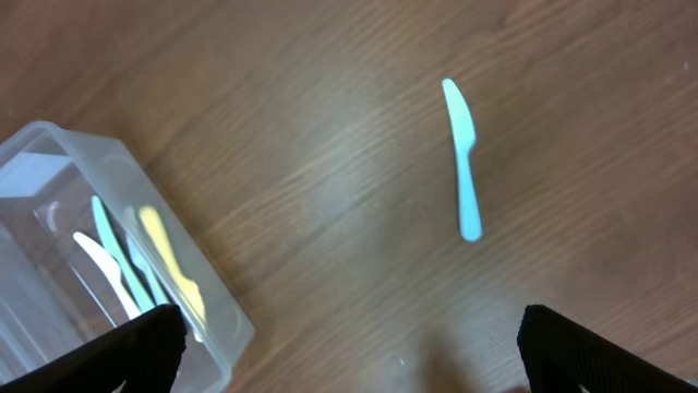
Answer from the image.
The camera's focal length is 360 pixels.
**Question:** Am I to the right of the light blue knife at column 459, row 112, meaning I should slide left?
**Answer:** no

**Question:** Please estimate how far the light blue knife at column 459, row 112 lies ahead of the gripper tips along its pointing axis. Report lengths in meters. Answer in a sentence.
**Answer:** Measured along the approach axis, the fingertips are short of the light blue knife at column 459, row 112 by 0.307 meters.

